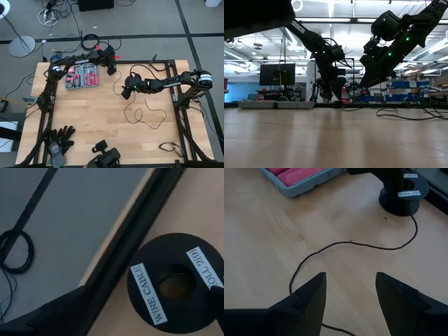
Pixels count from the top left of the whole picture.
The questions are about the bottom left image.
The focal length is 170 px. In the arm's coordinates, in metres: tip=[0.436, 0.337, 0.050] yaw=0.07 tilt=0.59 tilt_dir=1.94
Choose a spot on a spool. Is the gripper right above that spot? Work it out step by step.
Spool: at (177, 284)
Going straight down, the gripper lands at: (152, 294)
Offset right in the picture ~ 0.018 m
Offset up in the picture ~ 0.007 m
Picture right, in the arm's axes = (cos(yaw), sin(yaw)) = (cos(0.07), sin(0.07)) = (0.998, 0.070)
Picture up, in the arm's axes = (-sin(yaw), cos(yaw)) = (-0.070, 0.998)
Move = offset right * picture right + offset up * picture up = 0.018 * (0.998, 0.070) + 0.007 * (-0.070, 0.998) = (0.017, 0.008) m
Goal = tip + move = (0.436, 0.337) + (0.017, 0.008) = (0.453, 0.345) m
Distance to move = sqrt(0.017**2 + 0.008**2) = 0.019 m
Lined up (within 0.02 m)? 0.019 < 0.02, so yes
